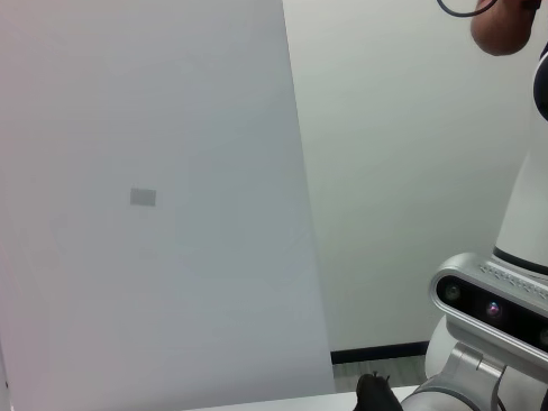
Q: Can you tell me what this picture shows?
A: A large pale panel with a small grey patch stands before a white wall, with a white robot arm and a silver camera unit at the right and part of a person's head at the top.
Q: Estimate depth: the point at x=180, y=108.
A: roughly 0.8m
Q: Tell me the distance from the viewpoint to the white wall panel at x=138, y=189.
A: roughly 0.8m
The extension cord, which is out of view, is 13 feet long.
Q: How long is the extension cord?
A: 13 feet
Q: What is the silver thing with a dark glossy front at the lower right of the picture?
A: It is a silver camera unit with several lenses behind a dark front.
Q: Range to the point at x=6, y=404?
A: roughly 0.8m
